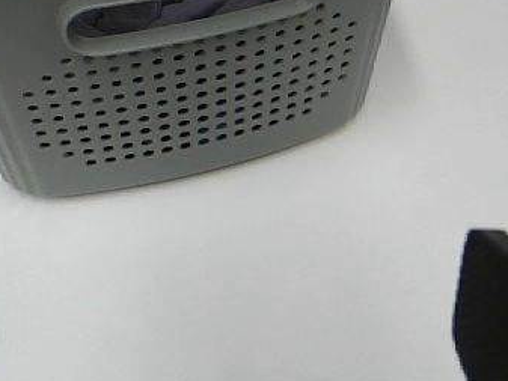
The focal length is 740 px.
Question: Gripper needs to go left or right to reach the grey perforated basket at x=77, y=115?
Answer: Left

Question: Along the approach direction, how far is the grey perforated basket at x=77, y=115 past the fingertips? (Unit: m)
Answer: 0.236 m

